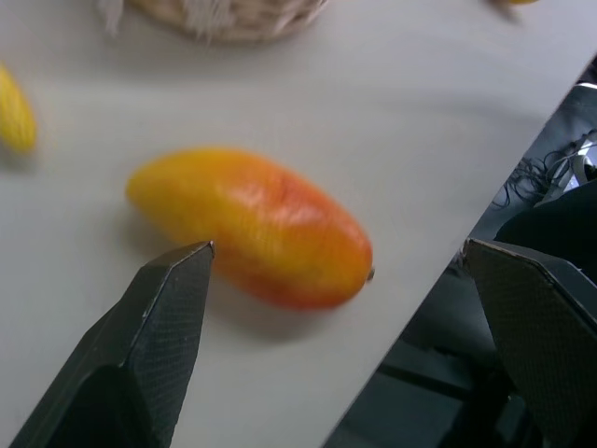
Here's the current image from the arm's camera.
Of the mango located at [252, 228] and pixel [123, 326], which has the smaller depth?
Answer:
Pixel [123, 326].
